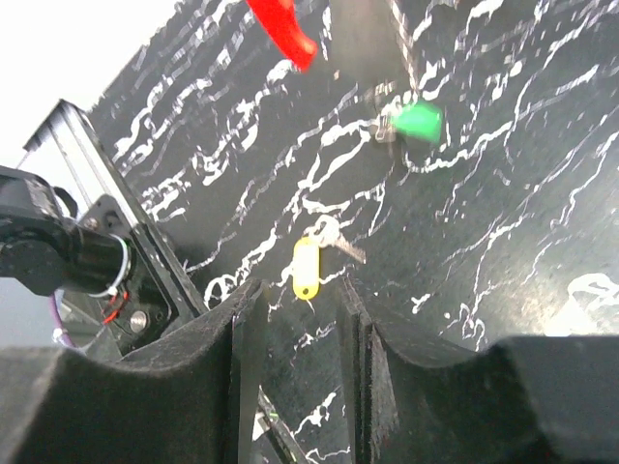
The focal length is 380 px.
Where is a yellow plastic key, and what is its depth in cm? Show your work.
Location: (306, 256)
Edge pixels: (306, 237), (306, 299)
Size in the image = 299 - 237 = 62 px
Physical size ≈ 4.9 cm
Distance = focal length * physical size / size in the image = 380 * 4.9 / 62 = 30.0 cm
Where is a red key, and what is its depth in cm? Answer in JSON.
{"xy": [291, 38], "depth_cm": 19.7}
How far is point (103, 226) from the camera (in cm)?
42.8
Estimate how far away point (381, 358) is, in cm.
8.4
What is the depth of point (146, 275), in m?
0.373
